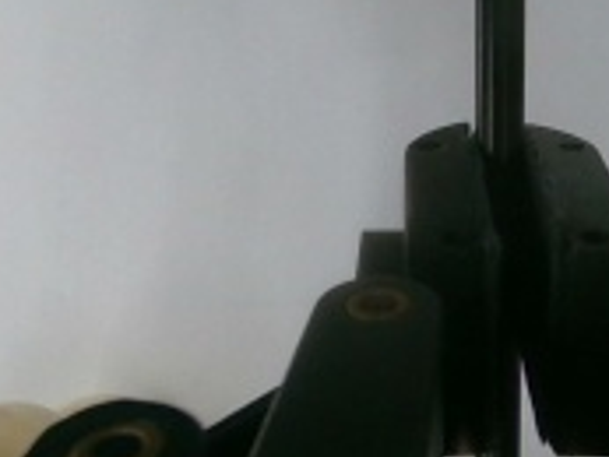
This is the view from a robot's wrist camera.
i need the depth for the spot at pixel (378, 434)
A. 3.5cm
B. 6.3cm
B
is the rod at pixel (501, 15) closer than 14cm to the camera
A. Yes
B. No
A
For this image, determine the depth of the spot at pixel (568, 191).
A. 9.4cm
B. 5.3cm
C. 3.0cm
A
camera to the spot at pixel (396, 448) distance pls
A. 6.1cm
B. 10.9cm
A
What depth does the camera see the spot at pixel (29, 100) at?
A. 37.1cm
B. 24.5cm
A
